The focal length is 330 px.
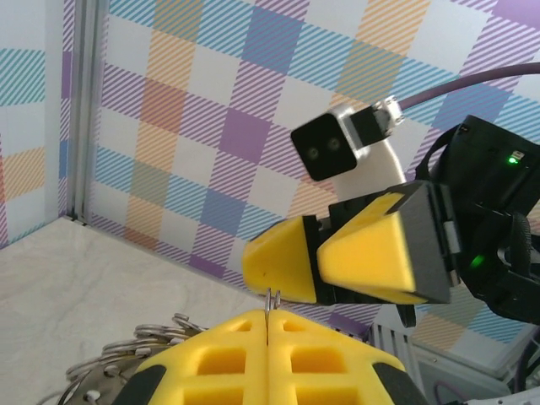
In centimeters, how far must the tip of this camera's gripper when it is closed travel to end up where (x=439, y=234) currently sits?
12.4

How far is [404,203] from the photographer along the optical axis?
0.491ft

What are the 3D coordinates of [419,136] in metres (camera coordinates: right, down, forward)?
(0.270, -0.118, 0.575)

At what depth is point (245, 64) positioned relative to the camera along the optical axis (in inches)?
23.40

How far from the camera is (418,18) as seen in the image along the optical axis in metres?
0.51

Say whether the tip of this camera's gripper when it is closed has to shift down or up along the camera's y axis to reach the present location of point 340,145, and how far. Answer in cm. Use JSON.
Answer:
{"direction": "up", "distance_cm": 7.3}

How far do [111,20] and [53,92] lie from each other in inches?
6.82

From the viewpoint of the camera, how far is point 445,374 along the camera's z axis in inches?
26.34

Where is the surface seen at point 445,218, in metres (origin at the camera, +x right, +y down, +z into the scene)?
(0.102, 0.008, 0.185)

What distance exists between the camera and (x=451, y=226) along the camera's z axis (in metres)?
0.18

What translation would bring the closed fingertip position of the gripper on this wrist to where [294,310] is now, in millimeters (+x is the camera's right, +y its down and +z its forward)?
(67, 211, 667)

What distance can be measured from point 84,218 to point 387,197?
79.9 cm

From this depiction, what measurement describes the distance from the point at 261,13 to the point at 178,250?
20.79 inches

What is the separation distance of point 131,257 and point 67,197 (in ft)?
0.74

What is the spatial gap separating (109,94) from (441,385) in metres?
0.88

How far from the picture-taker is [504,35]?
0.49m

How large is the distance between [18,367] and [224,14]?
0.62 meters

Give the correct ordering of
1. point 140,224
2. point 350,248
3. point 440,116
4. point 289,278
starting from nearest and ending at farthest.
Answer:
point 350,248 < point 289,278 < point 440,116 < point 140,224

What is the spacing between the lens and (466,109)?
0.54 meters

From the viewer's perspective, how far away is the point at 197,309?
0.62 meters

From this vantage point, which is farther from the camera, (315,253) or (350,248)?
(315,253)

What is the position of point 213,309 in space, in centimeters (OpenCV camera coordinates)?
(-10.0, 20.2, 63.3)

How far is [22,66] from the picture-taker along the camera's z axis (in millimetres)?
534

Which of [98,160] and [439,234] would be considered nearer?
[439,234]

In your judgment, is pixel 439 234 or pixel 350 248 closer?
pixel 350 248

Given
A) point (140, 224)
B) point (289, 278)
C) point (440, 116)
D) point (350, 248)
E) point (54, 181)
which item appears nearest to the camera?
point (350, 248)

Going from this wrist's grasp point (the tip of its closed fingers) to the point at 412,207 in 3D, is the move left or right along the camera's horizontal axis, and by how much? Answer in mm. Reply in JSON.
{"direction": "right", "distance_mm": 67}
